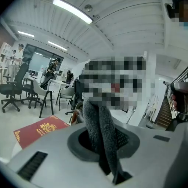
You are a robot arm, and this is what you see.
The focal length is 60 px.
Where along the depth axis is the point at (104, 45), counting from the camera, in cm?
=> Somewhere near 197.7 centimeters.
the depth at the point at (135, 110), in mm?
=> I'd estimate 1038 millimeters.
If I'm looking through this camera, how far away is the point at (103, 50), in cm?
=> The point at (103, 50) sits about 236.9 centimeters away.
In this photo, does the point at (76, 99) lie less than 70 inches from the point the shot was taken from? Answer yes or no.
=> Yes
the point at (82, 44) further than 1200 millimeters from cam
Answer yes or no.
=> Yes
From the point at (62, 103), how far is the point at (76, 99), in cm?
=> Somewhere around 109.4 centimeters.
